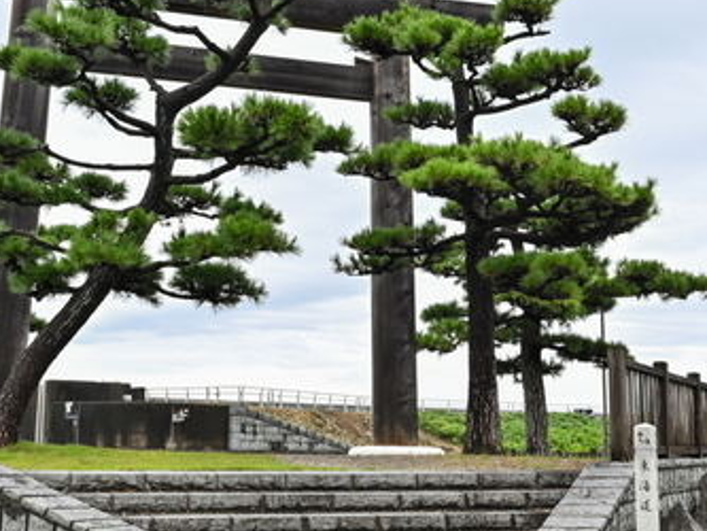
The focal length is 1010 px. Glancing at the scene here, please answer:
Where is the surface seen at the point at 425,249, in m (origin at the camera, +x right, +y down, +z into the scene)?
(1.01, -0.23, 14.04)

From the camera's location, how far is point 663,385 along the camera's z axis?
1113cm

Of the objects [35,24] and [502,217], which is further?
[502,217]

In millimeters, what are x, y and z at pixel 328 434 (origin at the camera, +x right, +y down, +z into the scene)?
(-536, 3638, 22018)

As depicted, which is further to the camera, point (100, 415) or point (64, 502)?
point (100, 415)

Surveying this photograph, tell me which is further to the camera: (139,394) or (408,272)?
(139,394)

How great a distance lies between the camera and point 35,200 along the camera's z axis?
12.0 metres

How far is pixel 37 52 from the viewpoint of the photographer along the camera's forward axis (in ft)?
38.0

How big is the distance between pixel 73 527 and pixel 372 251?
7.54 meters

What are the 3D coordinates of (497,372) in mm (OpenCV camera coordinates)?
(2119, 1560, 14774)

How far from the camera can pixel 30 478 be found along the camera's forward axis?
26.0 ft

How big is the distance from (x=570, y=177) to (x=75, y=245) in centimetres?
559

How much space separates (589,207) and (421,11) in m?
3.44

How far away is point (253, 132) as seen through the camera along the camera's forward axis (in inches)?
458

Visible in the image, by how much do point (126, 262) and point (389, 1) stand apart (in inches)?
258

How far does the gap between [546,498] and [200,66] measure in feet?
29.6

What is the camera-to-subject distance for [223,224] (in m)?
11.5

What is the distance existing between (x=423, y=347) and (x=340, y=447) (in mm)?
5534

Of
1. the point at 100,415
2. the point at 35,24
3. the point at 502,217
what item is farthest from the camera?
the point at 100,415

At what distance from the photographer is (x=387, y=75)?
1560 cm

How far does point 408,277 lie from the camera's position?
1530 cm

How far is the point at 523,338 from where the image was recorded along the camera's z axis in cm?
1509

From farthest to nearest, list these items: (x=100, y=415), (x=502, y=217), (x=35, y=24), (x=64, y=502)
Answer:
(x=100, y=415) → (x=502, y=217) → (x=35, y=24) → (x=64, y=502)
